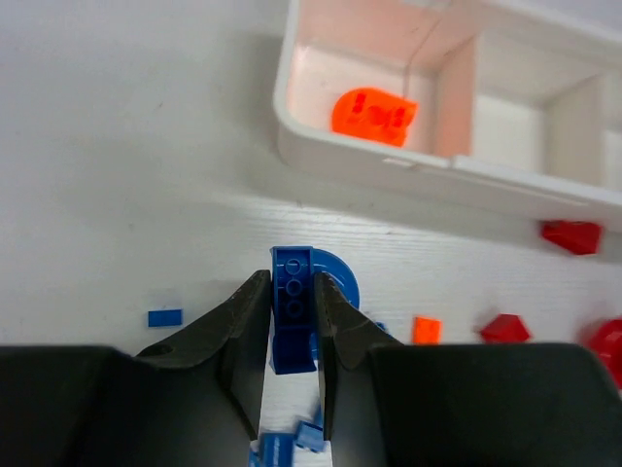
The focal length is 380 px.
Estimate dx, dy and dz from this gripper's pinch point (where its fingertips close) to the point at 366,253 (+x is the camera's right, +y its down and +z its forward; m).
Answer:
(0.037, -0.008, 0.074)

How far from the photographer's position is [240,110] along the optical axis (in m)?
0.218

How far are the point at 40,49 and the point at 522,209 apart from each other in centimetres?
28.7

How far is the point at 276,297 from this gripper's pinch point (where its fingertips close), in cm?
1.2

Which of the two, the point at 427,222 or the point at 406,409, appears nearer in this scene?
the point at 406,409

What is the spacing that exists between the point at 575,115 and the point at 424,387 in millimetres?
277

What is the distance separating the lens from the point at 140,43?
211 mm

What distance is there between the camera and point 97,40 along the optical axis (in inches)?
8.12

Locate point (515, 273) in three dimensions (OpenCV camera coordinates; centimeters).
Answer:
(13.1, 2.2, 24.4)

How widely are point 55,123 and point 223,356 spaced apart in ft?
0.616

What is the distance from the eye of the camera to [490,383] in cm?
3.2

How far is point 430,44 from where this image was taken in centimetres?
22.4

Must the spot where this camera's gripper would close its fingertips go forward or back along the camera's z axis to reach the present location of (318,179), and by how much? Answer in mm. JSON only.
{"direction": "forward", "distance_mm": 74}

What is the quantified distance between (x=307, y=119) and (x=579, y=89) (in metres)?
0.175

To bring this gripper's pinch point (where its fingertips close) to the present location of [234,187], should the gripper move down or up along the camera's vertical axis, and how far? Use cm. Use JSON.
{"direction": "up", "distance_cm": 4.5}

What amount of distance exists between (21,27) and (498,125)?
0.285 metres

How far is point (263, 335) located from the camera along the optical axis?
0.134 meters

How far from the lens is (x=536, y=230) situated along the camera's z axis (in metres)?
0.253

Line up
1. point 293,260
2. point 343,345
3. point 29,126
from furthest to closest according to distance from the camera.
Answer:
point 29,126 > point 293,260 > point 343,345

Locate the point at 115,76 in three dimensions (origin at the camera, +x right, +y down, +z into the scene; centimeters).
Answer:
(-10.8, -8.9, 20.6)

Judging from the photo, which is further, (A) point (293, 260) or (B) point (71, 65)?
(B) point (71, 65)

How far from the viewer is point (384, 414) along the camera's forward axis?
0.139 ft

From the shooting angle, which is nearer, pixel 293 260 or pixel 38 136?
pixel 293 260

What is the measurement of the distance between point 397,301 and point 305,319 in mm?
94

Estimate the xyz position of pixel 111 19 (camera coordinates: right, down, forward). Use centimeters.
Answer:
(-11.3, -12.2, 21.0)

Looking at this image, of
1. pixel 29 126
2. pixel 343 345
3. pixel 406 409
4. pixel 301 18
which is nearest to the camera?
pixel 406 409

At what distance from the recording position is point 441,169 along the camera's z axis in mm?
179
